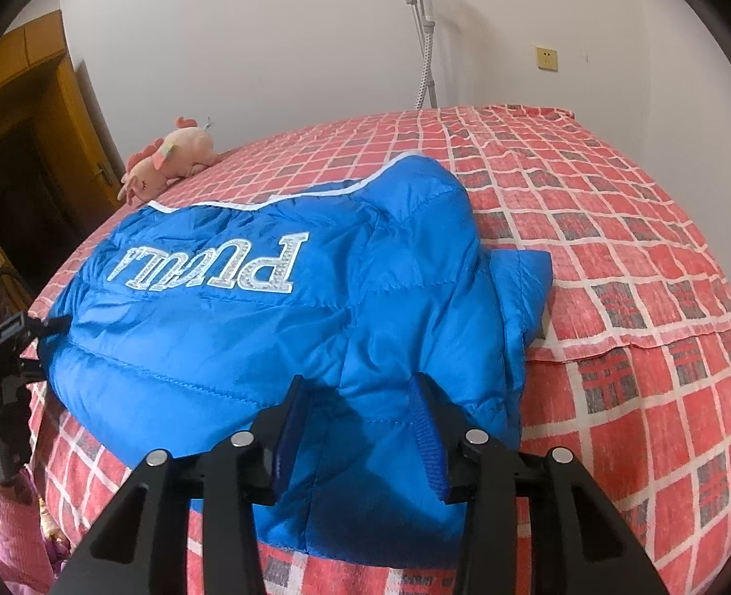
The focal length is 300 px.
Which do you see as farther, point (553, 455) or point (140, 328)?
point (140, 328)

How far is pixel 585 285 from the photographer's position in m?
0.18

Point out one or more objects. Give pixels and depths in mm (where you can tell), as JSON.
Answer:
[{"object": "blue padded jacket", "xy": [271, 314], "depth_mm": 152}, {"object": "wooden door", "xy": [75, 149]}, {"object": "pink plush toy", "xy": [169, 160], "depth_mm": 619}, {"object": "red checked bed", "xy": [623, 246]}, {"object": "metal stand", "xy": [420, 39]}]

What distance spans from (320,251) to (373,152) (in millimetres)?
344

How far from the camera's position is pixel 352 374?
128 millimetres

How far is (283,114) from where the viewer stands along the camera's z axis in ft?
3.47

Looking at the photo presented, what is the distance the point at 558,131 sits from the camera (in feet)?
1.47

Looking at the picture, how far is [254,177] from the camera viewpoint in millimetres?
494

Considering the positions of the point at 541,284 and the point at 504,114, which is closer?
the point at 541,284

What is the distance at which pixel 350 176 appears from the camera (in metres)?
0.39

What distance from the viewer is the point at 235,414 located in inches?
4.41

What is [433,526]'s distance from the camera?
0.261ft

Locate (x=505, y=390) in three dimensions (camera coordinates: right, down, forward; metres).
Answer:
(0.058, 0.038, 0.110)

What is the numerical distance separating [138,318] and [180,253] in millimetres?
74

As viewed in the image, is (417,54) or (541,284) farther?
(417,54)

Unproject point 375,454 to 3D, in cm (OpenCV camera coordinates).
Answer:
(0.4, 6.1, 10.5)

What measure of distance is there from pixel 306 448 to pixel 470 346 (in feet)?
0.26

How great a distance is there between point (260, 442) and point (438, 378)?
2.98 inches
